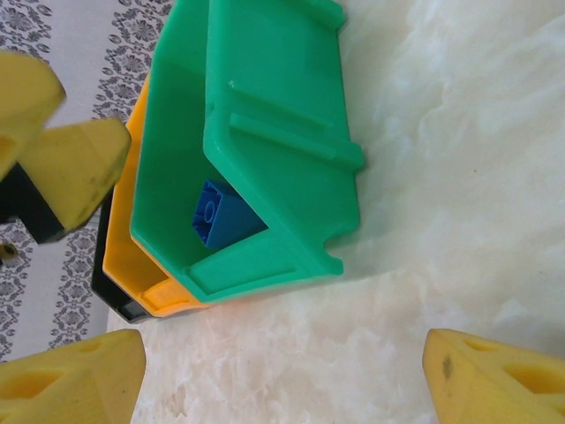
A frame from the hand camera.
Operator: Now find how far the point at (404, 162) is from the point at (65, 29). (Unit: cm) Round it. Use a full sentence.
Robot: The estimated distance from the point at (404, 162) to the point at (65, 29) is 48 centimetres.
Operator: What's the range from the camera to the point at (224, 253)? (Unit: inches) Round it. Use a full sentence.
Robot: The point at (224, 253) has a depth from the camera of 7 inches.
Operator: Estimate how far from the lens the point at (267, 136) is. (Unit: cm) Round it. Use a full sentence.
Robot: The distance from the camera to the point at (267, 136) is 13 centimetres.
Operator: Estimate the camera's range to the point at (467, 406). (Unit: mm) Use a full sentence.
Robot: Measured from the camera, the point at (467, 406) is 74 millimetres away.
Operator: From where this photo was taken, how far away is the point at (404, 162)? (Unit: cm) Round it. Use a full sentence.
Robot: The z-distance from the camera to the point at (404, 162) is 15 centimetres.
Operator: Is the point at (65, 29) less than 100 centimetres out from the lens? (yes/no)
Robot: Yes.
